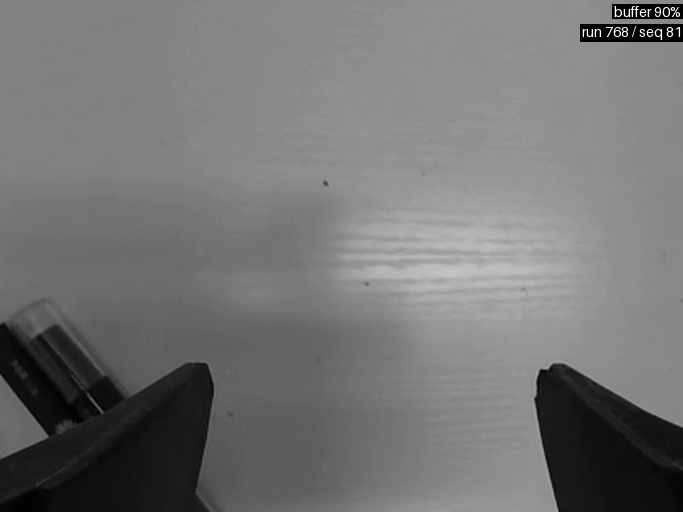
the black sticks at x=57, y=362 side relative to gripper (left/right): left
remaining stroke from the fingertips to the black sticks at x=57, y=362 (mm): 49
